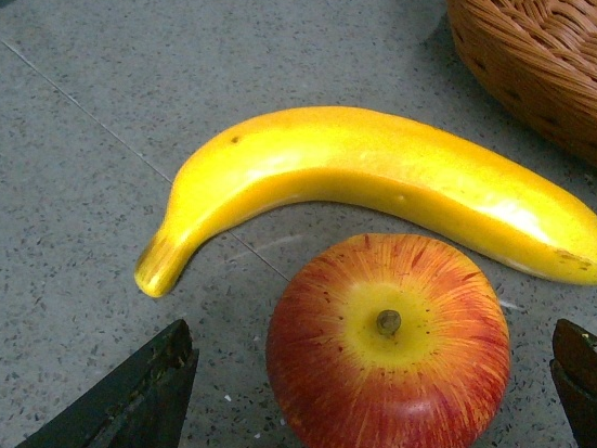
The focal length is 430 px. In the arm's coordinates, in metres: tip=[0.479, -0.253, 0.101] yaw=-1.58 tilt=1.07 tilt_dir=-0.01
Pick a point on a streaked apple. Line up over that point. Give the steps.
Streaked apple: pixel (387, 354)
Spot straight below the gripper: (361, 333)
Error right in the picture ≈ 0.006 m
Error up in the picture ≈ -0.005 m
Picture right, in the arm's axes = (cos(yaw), sin(yaw)) = (cos(-1.58), sin(-1.58)) = (-0.009, -1.000)
Picture up, in the arm's axes = (-sin(yaw), cos(yaw)) = (1.000, -0.009)
Move = error right * picture right + error up * picture up = 0.006 * (-0.009, -1.000) + (-0.005) * (1.000, -0.009) = (-0.005, -0.006) m
Goal = tip + move = (0.479, -0.253) + (-0.005, -0.006) = (0.474, -0.259) m
Length of the move = sqrt((-0.005)^2 + (-0.006)^2) = 0.008 m
Lined up to begin with (within 0.02 m)? 0.008 < 0.02, so yes
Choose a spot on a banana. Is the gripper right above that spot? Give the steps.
Banana: pixel (391, 192)
Spot straight below the gripper: (361, 333)
Error right in the picture ≈ 0.018 m
Error up in the picture ≈ 0.072 m
Picture right, in the arm's axes = (cos(yaw), sin(yaw)) = (cos(-1.58), sin(-1.58)) = (-0.009, -1.000)
Picture up, in the arm's axes = (-sin(yaw), cos(yaw)) = (1.000, -0.009)
Move = error right * picture right + error up * picture up = 0.018 * (-0.009, -1.000) + 0.072 * (1.000, -0.009) = (0.072, -0.019) m
Goal = tip + move = (0.479, -0.253) + (0.072, -0.019) = (0.551, -0.272) m
Length of the move = sqrt(0.072^2 + (-0.019)^2) = 0.074 m
Lined up (within 0.02 m)? 0.074 >= 0.02, so no
